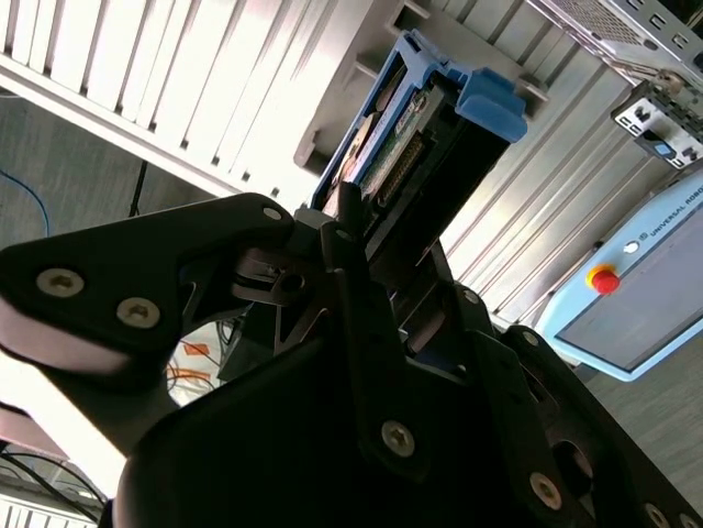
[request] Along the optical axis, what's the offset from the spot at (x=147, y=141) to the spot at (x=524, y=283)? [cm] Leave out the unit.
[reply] 9.3
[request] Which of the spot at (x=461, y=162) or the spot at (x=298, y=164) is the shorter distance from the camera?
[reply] spot at (x=461, y=162)
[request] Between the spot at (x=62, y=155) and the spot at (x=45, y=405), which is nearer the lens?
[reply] spot at (x=45, y=405)
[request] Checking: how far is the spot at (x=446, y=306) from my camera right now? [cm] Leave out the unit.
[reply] 12.3
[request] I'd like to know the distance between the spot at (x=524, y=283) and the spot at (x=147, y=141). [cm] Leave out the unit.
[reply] 52.2
